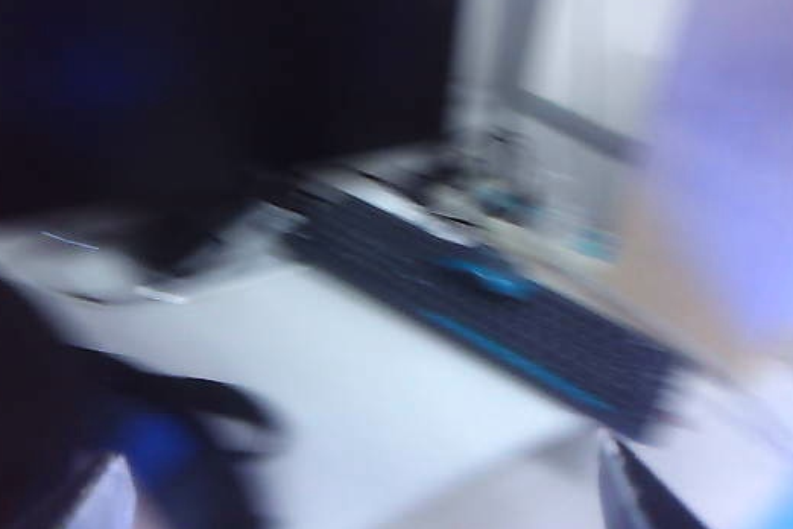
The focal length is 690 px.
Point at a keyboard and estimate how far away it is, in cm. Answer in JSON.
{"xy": [599, 365], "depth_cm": 65.3}
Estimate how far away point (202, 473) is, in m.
0.458
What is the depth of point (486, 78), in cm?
107.6
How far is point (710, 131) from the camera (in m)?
0.732
